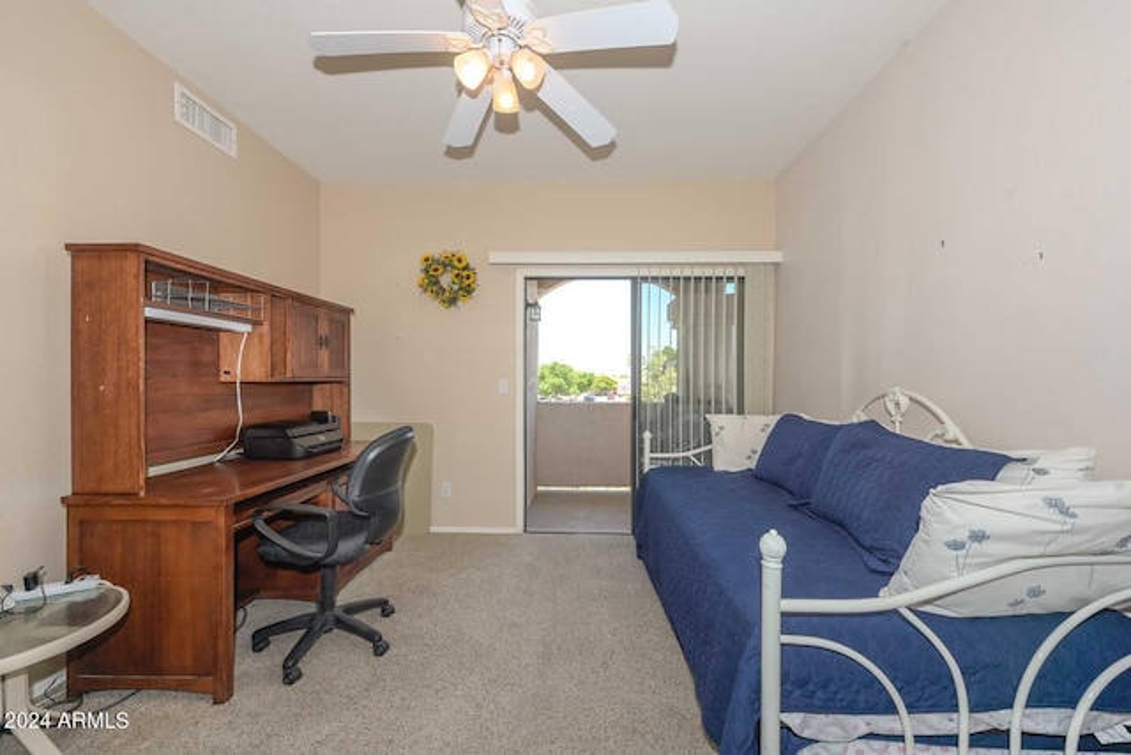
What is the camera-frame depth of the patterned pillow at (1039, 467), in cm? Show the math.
Edges: (1000, 471), (1094, 464)
Physical size parallel to the image plane: about 25.4 cm
Size in the image = sqrt((1094 - 1000)^2 + (471 - 464)^2) = 94 px
Focal length: about 520 px
Distance from the camera = focal length * physical size / size in the image = 520 * 25.4 / 94 = 140.5 cm
